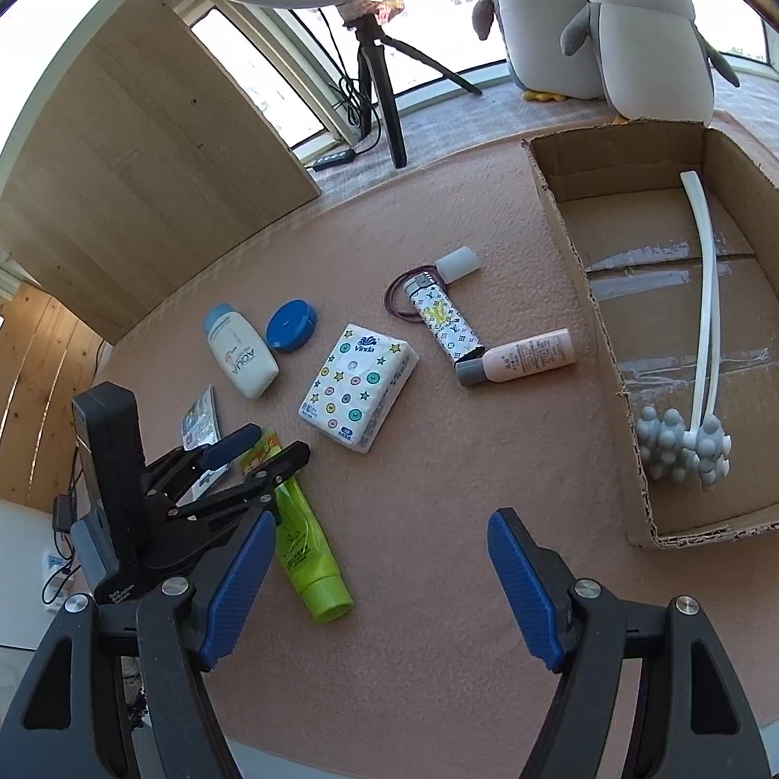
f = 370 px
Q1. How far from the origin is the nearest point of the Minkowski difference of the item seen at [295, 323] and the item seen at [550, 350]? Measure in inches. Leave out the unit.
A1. 5.6

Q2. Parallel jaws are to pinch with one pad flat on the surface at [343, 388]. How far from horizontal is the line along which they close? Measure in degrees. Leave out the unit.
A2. 89

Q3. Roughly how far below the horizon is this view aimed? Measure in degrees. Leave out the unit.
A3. 54

